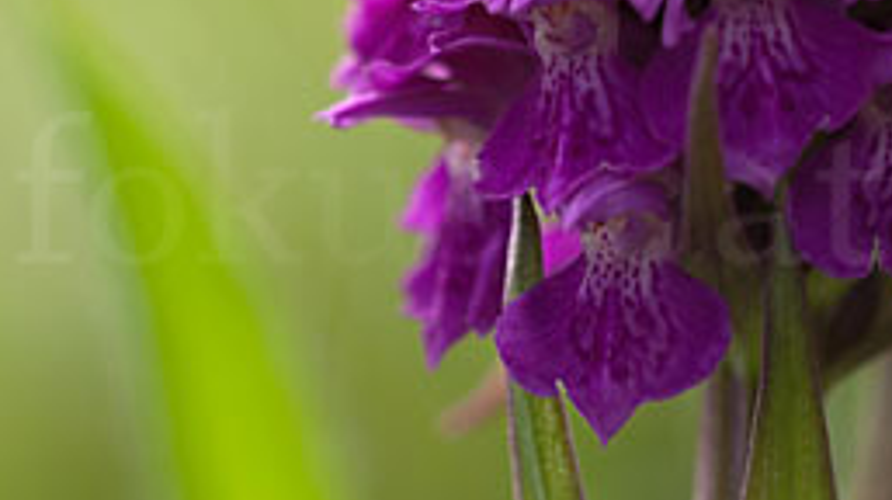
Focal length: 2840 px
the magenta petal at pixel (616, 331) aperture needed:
11 mm
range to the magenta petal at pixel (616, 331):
138 mm
